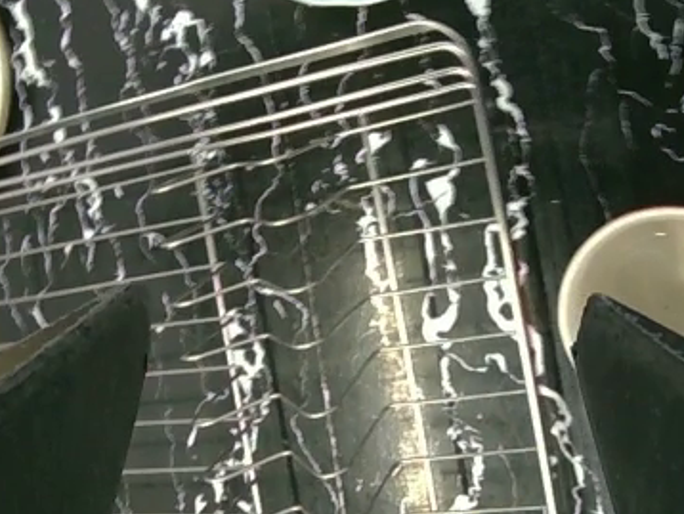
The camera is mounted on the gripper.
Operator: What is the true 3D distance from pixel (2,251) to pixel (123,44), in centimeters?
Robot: roughly 17.8 centimeters
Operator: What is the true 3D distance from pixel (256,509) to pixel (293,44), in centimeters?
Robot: roughly 28.9 centimeters
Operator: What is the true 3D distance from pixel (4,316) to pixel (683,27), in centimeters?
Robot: roughly 48.3 centimeters
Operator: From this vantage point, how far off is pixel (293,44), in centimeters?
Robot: Roughly 44.0 centimeters from the viewpoint.
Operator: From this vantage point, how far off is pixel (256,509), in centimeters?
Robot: About 48.2 centimeters from the camera.
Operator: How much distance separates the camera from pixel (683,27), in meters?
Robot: The depth is 0.356 meters.
